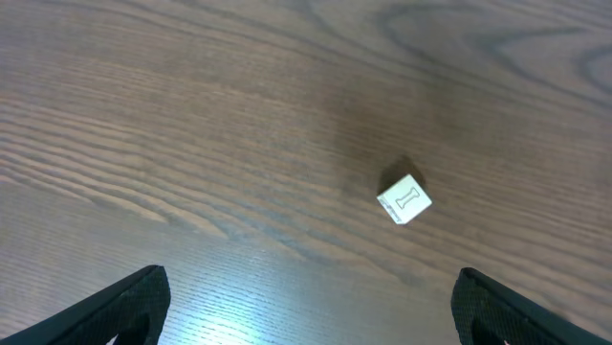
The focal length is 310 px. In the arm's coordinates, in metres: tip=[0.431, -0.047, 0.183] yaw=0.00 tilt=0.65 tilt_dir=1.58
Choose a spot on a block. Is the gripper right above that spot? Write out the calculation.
Block: at (404, 200)
Spot straight below the gripper: (308, 250)
Offset right in the picture ~ 0.080 m
Offset up in the picture ~ 0.042 m
Picture right, in the arm's axes = (cos(yaw), sin(yaw)) = (cos(0.00), sin(0.00)) = (1.000, 0.000)
Picture up, in the arm's axes = (-sin(yaw), cos(yaw)) = (0.000, 1.000)
Move = offset right * picture right + offset up * picture up = 0.080 * (1.000, 0.000) + 0.042 * (0.000, 1.000) = (0.080, 0.042) m
Goal = tip + move = (0.431, -0.047) + (0.080, 0.042) = (0.511, -0.005) m
Distance to move = sqrt(0.080**2 + 0.042**2) = 0.090 m
Lined up (within 0.02 m)? 0.090 >= 0.02, so no
